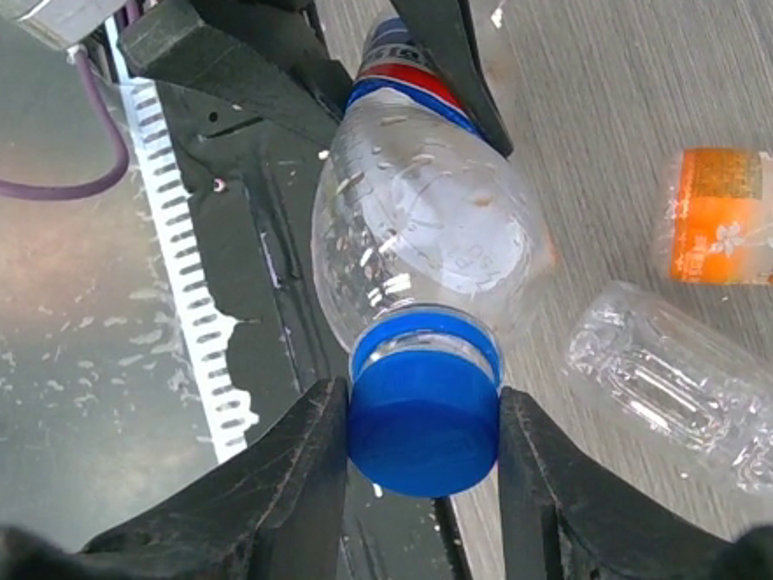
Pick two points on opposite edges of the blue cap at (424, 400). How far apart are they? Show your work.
Actual size ~ 3.8 cm
Opposite edges: (422, 496), (427, 305)
Size in the image = sqrt((427 - 422)**2 + (496 - 305)**2) = 191 px
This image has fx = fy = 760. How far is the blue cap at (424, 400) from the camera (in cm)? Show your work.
Depth = focal length * actual size / size in the image = 760 * 3.8 / 191 = 15.1 cm
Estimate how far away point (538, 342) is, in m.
0.418
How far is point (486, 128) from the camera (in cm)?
24.2
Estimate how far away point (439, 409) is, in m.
0.139
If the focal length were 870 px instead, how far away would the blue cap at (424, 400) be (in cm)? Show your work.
Depth = focal length * actual size / size in the image = 870 * 3.8 / 191 = 17.3 cm
